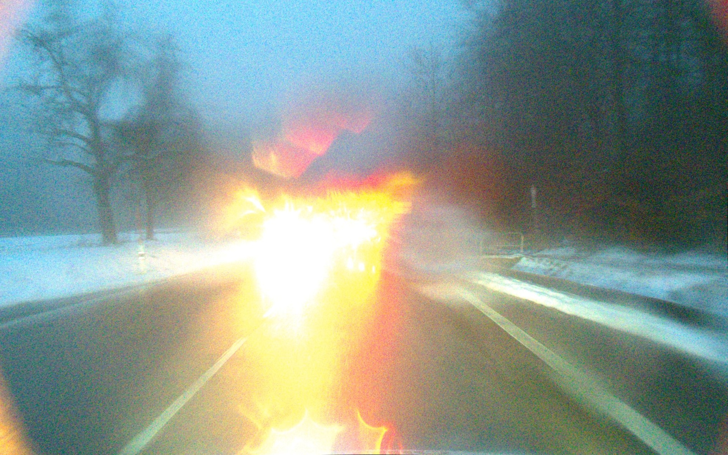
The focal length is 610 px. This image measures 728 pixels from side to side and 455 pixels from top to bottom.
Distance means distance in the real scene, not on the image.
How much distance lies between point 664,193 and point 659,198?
200mm

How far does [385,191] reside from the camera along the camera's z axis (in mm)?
73020

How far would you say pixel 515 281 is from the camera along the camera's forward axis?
14.7m

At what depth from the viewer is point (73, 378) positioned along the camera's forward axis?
6302mm

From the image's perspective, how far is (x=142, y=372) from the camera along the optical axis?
6.43 meters

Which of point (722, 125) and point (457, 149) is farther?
point (457, 149)

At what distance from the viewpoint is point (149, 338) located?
844 cm

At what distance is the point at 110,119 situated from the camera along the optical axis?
2681cm

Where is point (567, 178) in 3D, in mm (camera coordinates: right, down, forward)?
(7421, -1620, 23031)

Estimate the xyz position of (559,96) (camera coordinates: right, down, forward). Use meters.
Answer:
(8.27, -5.32, 26.76)

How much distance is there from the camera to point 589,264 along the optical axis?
20.3 meters

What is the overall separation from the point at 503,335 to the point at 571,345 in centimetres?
97

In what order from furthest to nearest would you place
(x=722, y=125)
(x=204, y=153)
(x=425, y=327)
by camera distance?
1. (x=204, y=153)
2. (x=722, y=125)
3. (x=425, y=327)

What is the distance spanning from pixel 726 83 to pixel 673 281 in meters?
5.47

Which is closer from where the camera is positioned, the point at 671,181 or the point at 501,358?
the point at 501,358

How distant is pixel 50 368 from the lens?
6748mm

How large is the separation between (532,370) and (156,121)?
71.2ft

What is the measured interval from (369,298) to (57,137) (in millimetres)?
18564

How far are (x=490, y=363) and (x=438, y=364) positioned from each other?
63cm

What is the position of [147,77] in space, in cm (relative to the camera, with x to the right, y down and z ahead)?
(-905, -565, 2490)

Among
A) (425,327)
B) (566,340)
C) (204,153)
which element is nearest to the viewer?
(566,340)

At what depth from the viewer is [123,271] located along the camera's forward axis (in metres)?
22.4
